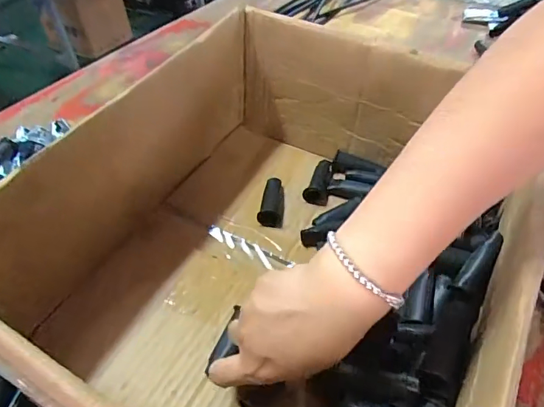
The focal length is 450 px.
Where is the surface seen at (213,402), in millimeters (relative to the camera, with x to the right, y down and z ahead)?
(-47, 159, 358)

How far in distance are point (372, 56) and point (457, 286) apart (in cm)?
23.8

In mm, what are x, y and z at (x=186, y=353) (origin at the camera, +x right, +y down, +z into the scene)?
(-72, 127, 380)

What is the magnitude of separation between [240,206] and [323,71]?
174mm

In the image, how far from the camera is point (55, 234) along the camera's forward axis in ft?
1.238

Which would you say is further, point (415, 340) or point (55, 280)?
point (55, 280)

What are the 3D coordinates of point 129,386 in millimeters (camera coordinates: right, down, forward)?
(-113, 145, 356)

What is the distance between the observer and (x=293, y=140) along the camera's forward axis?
572 mm

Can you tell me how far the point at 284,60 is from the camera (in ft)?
1.653

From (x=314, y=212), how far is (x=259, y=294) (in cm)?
20.5

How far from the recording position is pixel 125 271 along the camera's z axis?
1.475 feet

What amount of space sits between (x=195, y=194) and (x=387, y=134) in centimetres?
22.8

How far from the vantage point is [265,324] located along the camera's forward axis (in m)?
0.289

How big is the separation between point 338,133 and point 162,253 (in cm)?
24.5

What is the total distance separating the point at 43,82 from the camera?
244.4 centimetres

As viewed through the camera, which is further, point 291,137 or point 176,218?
point 291,137

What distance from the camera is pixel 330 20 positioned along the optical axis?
97.6 cm

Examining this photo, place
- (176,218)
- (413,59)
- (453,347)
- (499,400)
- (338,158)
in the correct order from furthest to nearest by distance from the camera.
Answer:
(338,158) → (176,218) → (413,59) → (453,347) → (499,400)

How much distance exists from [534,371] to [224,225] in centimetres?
31.6

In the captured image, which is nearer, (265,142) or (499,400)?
(499,400)

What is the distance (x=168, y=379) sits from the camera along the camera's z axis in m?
0.366

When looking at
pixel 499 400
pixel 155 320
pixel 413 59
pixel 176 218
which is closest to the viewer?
pixel 499 400

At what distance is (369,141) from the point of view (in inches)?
20.49
